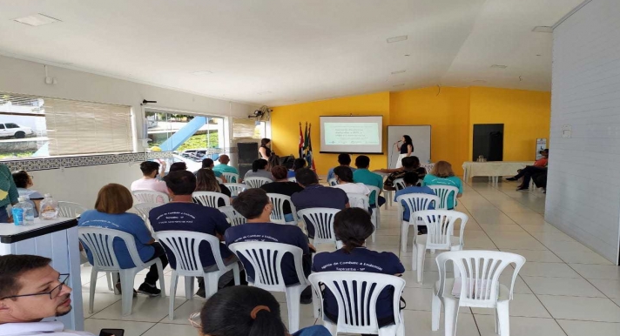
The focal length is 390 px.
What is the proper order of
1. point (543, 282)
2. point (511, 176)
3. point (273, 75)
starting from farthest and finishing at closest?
point (511, 176), point (273, 75), point (543, 282)

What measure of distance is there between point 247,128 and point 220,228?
9.03m

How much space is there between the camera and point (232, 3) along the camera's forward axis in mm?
3736

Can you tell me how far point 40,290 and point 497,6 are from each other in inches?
227

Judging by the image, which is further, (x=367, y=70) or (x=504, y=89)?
(x=504, y=89)

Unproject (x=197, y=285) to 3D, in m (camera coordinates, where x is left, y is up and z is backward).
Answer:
(1.09, -1.13, -3.79)

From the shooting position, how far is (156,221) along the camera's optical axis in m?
2.98

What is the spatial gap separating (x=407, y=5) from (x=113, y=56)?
12.2 feet

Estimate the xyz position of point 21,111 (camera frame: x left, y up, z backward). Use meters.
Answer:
(3.50, 0.68, -4.80)

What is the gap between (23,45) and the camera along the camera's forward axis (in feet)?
13.9

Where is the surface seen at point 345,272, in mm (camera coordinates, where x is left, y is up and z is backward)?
(-182, -541, -2008)

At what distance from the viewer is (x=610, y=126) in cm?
423

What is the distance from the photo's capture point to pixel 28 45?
4.25 metres

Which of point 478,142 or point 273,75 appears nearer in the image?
point 273,75

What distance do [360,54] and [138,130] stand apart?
407 cm

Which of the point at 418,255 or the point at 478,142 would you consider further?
the point at 478,142

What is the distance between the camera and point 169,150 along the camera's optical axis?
26.5 ft

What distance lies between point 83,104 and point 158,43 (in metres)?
1.88

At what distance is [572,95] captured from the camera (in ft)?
17.1

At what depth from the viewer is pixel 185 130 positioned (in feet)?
28.8

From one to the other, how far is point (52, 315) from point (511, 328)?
2.75 meters

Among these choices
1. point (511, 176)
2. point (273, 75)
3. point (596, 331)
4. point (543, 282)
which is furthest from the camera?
point (511, 176)

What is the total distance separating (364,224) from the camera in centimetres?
216
